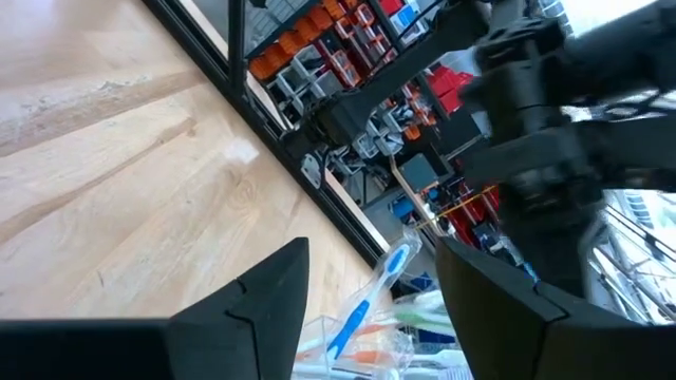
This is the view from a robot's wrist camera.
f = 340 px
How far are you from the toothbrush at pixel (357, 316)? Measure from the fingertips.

The gap from the gripper tips to the toothbrush at pixel (357, 316) is around 22.8 centimeters.

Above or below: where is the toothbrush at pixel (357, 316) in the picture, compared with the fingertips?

In the picture, the toothbrush at pixel (357, 316) is below the fingertips.

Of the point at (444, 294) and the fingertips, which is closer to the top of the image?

The fingertips are nearer the top of the image than the point at (444, 294).

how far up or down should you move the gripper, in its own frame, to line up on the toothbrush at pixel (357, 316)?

The up/down move of the end effector in its own frame that lines it up with the toothbrush at pixel (357, 316) is 16.3 centimeters down.

